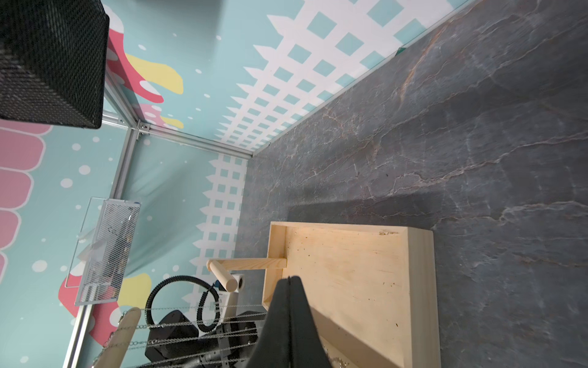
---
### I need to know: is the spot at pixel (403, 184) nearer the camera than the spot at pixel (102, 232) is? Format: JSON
{"answer": true}

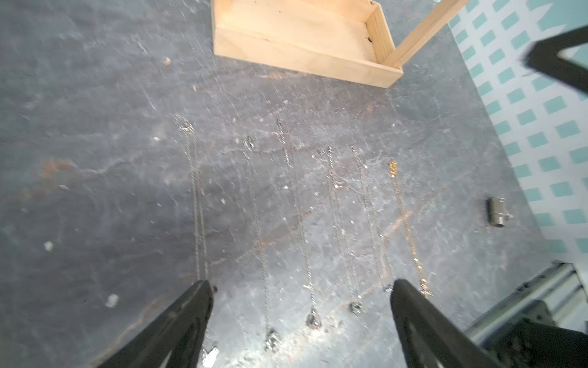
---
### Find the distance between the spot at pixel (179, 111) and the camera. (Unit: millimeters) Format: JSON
{"answer_mm": 219}

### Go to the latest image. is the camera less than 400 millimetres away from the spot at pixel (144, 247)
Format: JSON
{"answer": true}

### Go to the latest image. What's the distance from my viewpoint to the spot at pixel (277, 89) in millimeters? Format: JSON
{"answer_mm": 280}

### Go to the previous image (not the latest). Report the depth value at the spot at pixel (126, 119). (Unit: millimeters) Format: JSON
{"answer_mm": 650}

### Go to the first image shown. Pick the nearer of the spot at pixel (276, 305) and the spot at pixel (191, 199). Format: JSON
{"answer": "spot at pixel (276, 305)"}

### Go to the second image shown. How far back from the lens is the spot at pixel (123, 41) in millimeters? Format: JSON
{"answer_mm": 217}

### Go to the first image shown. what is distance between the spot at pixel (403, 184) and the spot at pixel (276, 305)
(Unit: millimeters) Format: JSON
{"answer_mm": 205}

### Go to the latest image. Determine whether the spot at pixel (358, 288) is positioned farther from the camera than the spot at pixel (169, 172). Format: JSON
{"answer": true}

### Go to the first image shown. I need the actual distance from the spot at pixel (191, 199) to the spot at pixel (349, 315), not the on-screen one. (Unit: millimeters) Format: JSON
{"answer_mm": 718}

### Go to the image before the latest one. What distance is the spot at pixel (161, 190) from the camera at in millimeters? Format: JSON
{"answer_mm": 764}

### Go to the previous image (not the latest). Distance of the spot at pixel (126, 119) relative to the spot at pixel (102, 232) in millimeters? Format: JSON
{"answer_mm": 323}

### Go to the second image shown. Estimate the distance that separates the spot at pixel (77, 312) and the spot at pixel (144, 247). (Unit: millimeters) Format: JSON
{"answer_mm": 53}

